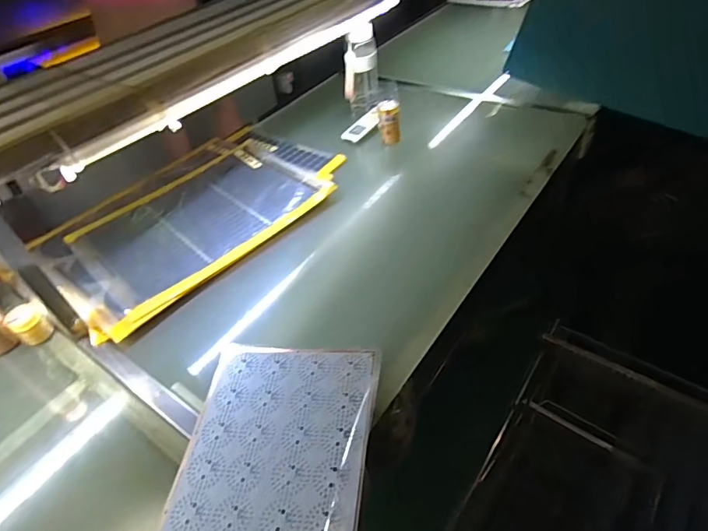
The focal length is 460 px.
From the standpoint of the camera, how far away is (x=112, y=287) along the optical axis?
85.6cm

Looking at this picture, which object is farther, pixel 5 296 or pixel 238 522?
pixel 5 296

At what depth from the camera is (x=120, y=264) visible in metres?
0.913

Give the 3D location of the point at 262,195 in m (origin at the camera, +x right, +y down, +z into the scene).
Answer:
(-0.210, -0.159, 1.041)

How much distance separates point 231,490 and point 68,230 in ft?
2.584

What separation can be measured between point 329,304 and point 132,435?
647mm

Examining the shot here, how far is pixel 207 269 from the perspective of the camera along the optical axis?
0.882m

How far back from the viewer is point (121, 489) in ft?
2.042

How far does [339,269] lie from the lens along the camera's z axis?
1254mm

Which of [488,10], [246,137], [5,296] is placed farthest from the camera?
[488,10]

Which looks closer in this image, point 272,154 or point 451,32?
point 272,154

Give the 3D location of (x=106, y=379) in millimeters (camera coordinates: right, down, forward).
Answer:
(-394, 182, 727)

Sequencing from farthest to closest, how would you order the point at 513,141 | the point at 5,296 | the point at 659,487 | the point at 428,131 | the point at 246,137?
the point at 428,131 → the point at 513,141 → the point at 246,137 → the point at 5,296 → the point at 659,487

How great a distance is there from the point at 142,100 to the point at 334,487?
2.105 ft

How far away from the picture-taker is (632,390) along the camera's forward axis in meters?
0.929

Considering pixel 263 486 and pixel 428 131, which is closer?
pixel 263 486

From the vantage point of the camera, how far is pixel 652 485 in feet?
2.642

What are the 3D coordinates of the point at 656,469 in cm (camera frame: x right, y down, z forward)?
(57.2, 38.6, 86.2)

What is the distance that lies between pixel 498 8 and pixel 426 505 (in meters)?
2.276

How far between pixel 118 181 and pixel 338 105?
1094 millimetres

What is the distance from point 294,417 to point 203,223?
1.721 ft

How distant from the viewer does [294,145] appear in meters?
1.225

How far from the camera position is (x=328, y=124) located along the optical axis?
135.6 cm
